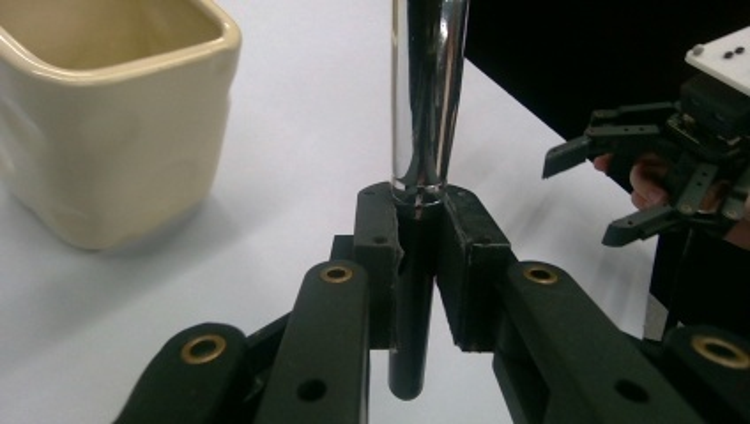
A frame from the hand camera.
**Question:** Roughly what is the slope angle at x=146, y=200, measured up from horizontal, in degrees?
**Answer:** 88 deg.

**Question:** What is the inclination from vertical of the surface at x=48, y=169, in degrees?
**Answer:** 1 deg.

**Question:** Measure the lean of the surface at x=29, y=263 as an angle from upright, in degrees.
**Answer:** 90 deg.

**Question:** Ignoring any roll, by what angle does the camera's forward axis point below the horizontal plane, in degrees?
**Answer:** 46 deg.

